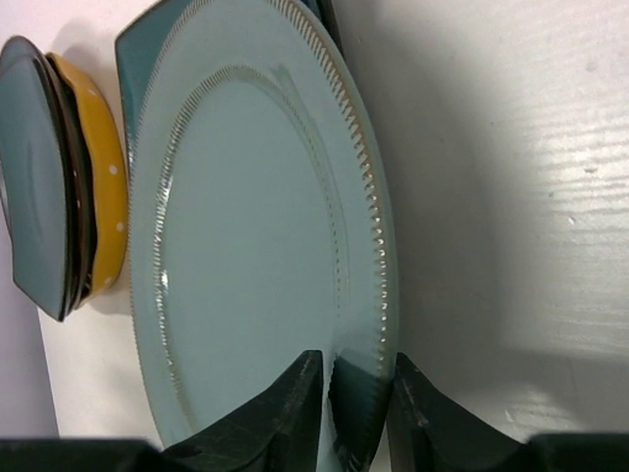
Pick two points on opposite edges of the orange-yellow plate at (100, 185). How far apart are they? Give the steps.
Physical size ≈ 15.0 cm
Opposite edges: (79, 70), (114, 281)
Apparent size = √((114 − 79)² + (281 − 70)²) = 214 px
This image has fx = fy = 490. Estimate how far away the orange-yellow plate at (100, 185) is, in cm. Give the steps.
Depth = focal length × physical size ÷ apparent size = 490 × 15.0 ÷ 214 = 34.3 cm
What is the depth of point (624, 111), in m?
0.119
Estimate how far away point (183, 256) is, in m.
0.246
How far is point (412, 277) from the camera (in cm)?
17.3
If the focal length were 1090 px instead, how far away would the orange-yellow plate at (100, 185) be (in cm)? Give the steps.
Depth = focal length × physical size ÷ apparent size = 1090 × 15.0 ÷ 214 = 76.4 cm
